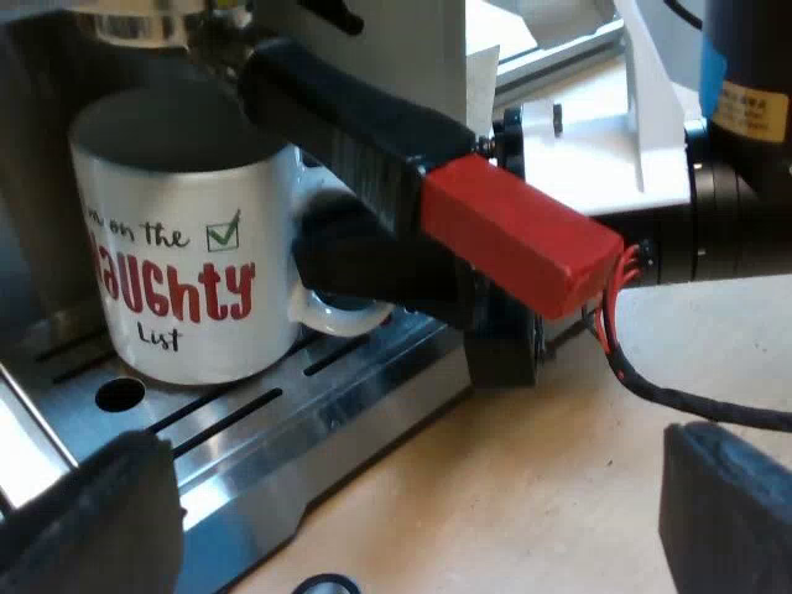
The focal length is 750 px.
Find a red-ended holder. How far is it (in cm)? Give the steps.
Position in the image: (495, 223)
Edges: (422, 186), (603, 288)
Apparent size = sqrt((603 - 422)^2 + (288 - 186)^2) = 208 px
Actual size: about 4.9 cm
Depth = focal length * actual size / apparent size = 750 * 4.9 / 208 = 17.7 cm
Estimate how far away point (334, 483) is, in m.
0.346
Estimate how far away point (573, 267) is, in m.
0.159
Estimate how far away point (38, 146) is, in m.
0.289
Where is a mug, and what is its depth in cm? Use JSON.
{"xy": [187, 248], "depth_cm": 26.5}
